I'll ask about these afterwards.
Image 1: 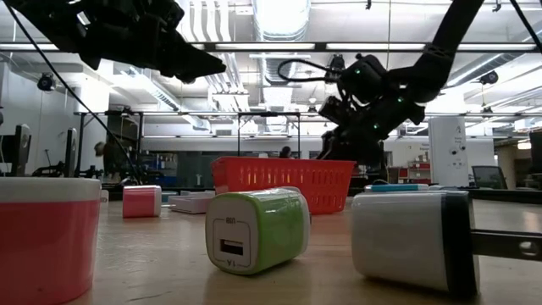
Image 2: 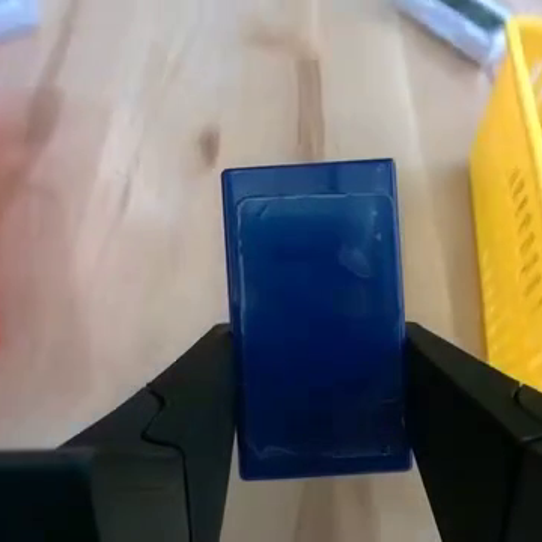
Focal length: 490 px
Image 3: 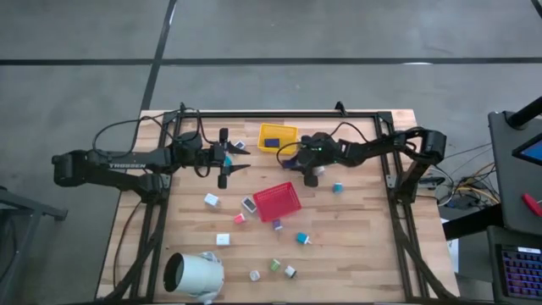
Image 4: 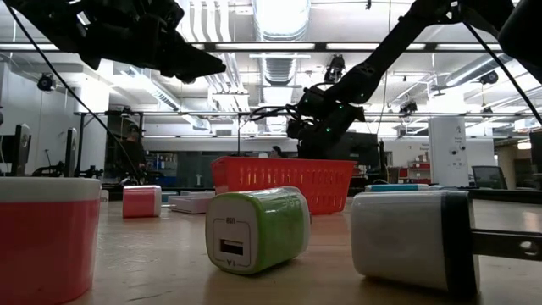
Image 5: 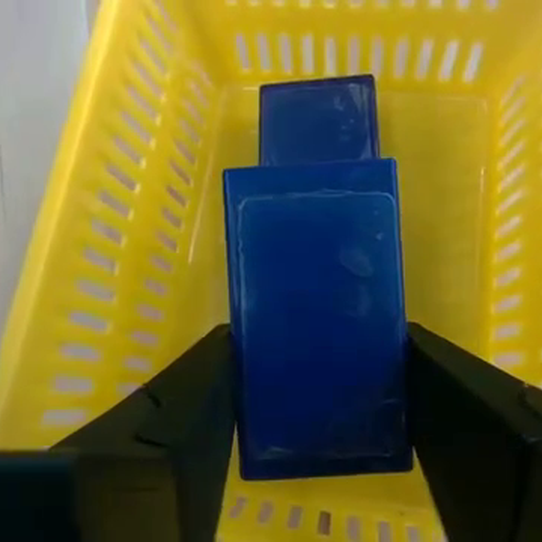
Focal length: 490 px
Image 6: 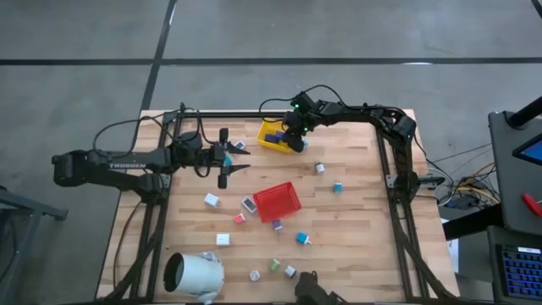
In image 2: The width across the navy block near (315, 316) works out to 0.03 meters.
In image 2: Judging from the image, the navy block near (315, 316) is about 0.06 meters long.
